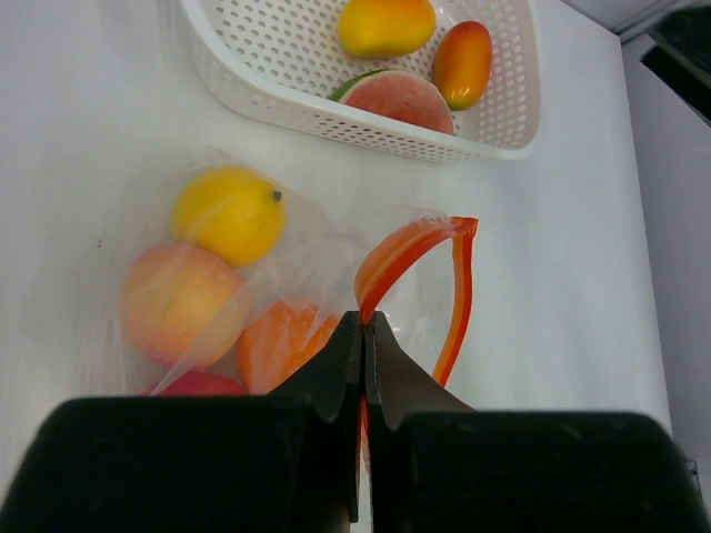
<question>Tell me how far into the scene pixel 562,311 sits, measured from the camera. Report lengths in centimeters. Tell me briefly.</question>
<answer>Pixel 562,311 is at a depth of 54.2 cm.</answer>
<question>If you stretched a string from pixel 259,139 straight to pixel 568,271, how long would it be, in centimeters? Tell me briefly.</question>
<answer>The vector from pixel 259,139 to pixel 568,271 has a length of 42.1 cm.</answer>
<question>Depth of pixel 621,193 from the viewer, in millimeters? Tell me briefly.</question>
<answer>Measured from the camera, pixel 621,193 is 662 mm away.</answer>
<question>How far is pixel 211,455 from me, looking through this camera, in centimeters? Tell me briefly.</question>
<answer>The camera is separated from pixel 211,455 by 3.2 cm.</answer>
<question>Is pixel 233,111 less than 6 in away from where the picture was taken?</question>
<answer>no</answer>
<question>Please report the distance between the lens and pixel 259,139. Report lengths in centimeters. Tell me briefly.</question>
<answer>Looking through the camera, pixel 259,139 is about 36.1 cm away.</answer>
